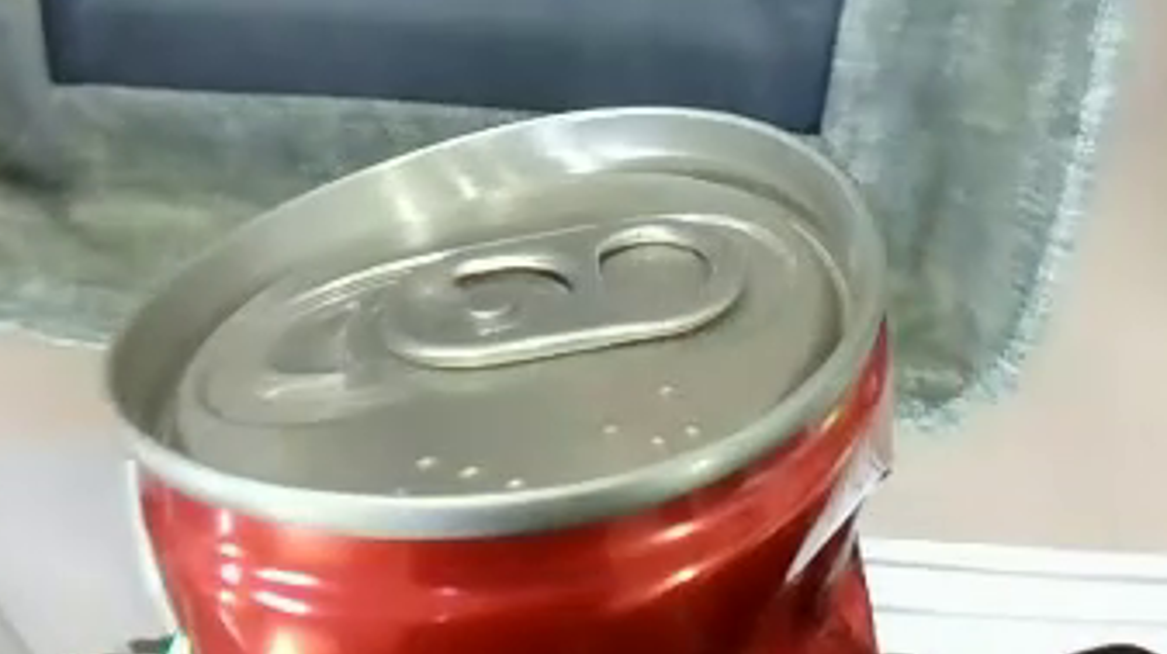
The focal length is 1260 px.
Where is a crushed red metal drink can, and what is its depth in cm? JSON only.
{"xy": [465, 551], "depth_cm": 8.8}
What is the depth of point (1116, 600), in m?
0.557
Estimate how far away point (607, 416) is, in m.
0.098
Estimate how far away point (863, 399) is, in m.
0.103
